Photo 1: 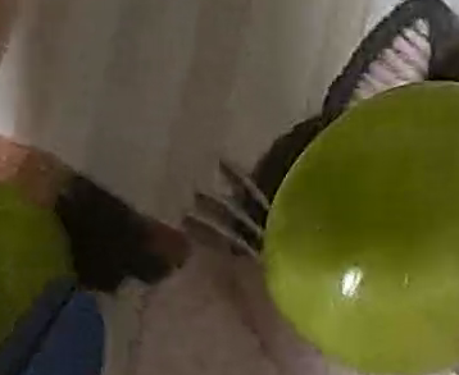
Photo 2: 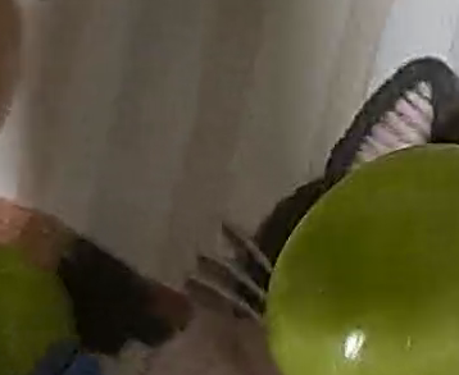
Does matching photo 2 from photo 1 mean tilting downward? no
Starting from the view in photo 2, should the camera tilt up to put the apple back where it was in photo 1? no
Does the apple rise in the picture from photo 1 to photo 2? no
